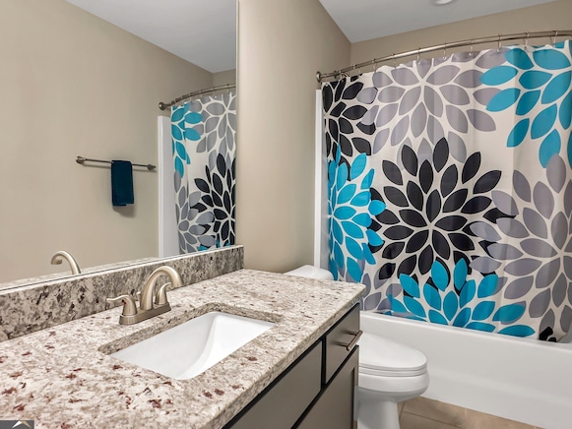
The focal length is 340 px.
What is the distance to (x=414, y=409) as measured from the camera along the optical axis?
6.09 feet

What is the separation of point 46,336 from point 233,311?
1.47ft

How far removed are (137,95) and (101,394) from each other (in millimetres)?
837

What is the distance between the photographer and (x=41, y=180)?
2.62 feet

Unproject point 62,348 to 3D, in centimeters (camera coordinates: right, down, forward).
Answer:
(-46, 28, 69)

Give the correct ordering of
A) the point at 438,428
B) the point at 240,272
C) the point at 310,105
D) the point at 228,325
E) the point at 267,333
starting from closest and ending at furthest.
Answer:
the point at 267,333, the point at 228,325, the point at 240,272, the point at 438,428, the point at 310,105

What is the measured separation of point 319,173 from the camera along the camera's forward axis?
2291mm

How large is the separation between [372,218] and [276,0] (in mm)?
1335

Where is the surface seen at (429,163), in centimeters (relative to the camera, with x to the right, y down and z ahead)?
(82, -29, 192)

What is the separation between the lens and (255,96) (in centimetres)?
160

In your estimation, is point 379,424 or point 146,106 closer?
point 146,106

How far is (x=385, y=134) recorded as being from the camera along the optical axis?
6.65 feet

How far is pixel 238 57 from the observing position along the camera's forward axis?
1472 millimetres

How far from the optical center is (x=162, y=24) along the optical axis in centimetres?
113

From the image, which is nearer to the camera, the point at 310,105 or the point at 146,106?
the point at 146,106

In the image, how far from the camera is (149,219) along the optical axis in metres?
1.10

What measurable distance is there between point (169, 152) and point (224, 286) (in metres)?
0.51

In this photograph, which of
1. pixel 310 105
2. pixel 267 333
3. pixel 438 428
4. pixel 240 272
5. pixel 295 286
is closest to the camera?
pixel 267 333

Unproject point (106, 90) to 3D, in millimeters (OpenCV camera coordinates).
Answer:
(-510, -354, 936)

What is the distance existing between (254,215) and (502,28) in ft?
7.52

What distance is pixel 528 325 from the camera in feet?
5.89

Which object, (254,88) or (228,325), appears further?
(254,88)

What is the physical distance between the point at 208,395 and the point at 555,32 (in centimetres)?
220
